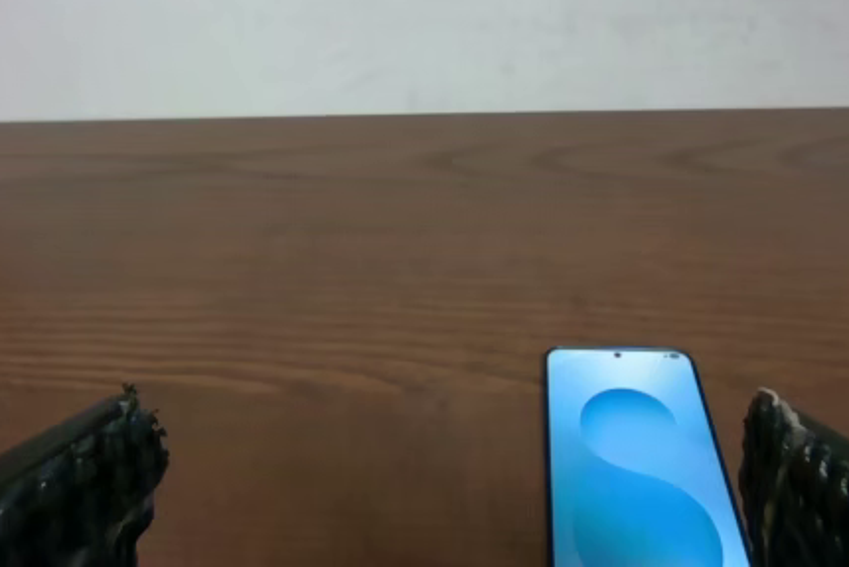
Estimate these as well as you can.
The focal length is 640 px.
* **fingertip offset to the phone near (642,510):** 7 cm to the right, 15 cm down, 11 cm forward
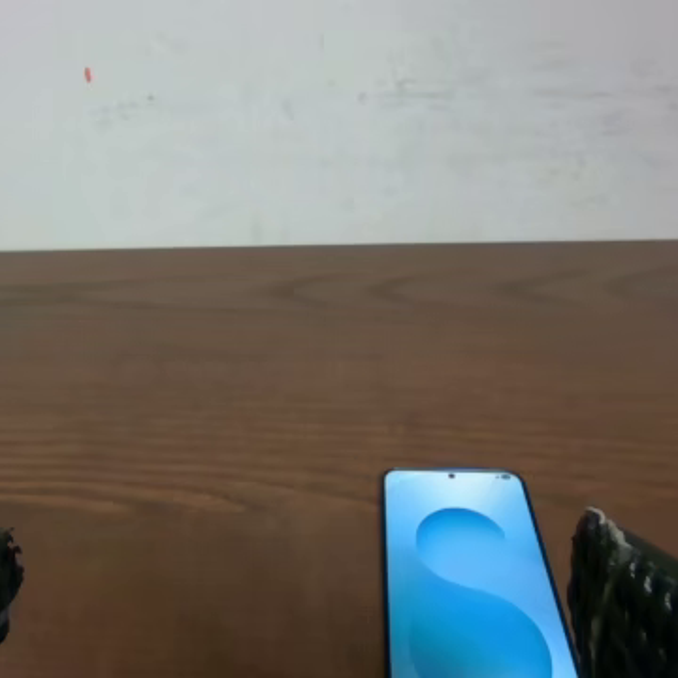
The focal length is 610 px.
* **fingertip offset to the phone near (475,624):** 7 cm to the right, 15 cm down, 11 cm forward
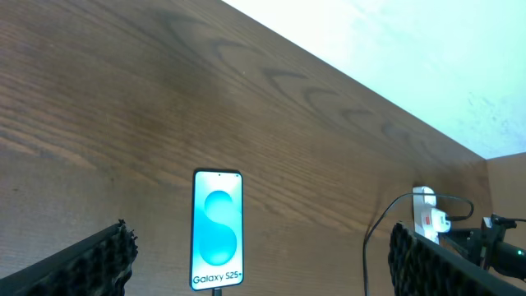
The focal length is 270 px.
* **fingertip offset to the phone near (216,247):** 7 cm to the left, 21 cm down, 20 cm forward
